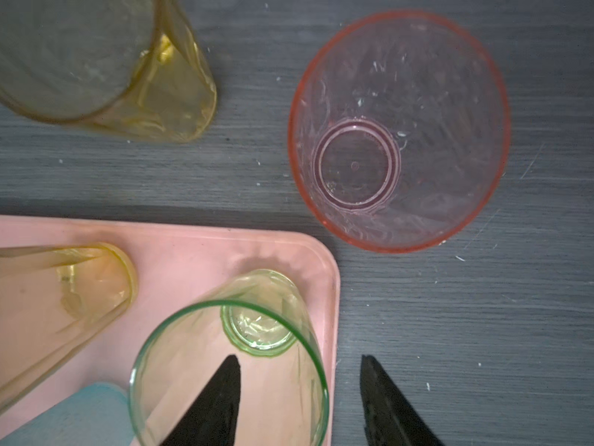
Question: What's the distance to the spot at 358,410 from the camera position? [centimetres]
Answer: About 20.0 cm.

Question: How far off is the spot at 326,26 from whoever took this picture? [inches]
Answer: About 7.0 in.

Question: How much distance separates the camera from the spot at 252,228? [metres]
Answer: About 0.191 m.

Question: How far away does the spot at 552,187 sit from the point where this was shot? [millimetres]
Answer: About 179 mm.

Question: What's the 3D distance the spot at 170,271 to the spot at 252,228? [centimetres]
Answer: About 7.2 cm.

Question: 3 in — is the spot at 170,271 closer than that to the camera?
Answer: No.

